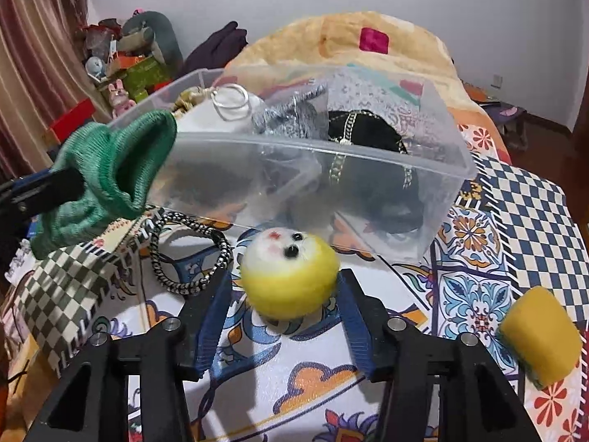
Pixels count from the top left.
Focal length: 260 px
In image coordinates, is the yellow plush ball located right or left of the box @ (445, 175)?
Left.
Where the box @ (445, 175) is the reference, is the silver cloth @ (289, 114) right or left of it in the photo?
Left.
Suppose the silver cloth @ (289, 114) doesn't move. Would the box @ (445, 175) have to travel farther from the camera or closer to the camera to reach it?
Farther.
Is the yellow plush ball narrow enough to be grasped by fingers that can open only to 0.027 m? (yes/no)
No.
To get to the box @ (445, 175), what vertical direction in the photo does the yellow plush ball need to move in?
Up.
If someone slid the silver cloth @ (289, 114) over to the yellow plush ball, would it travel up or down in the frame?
Down.
